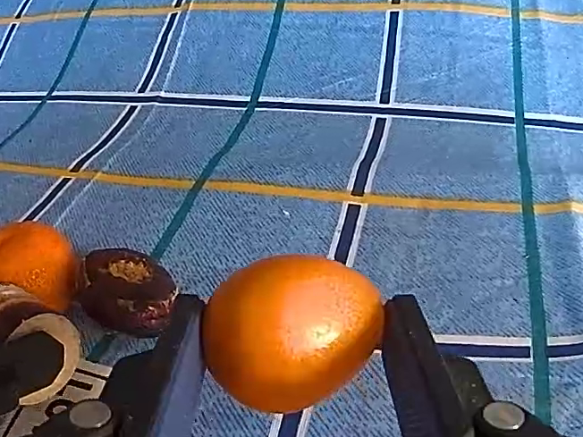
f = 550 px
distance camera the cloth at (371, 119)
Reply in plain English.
Close to 0.303 meters.
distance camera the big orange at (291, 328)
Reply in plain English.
Close to 0.103 meters.
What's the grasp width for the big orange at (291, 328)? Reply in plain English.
I'd say 0.036 meters.
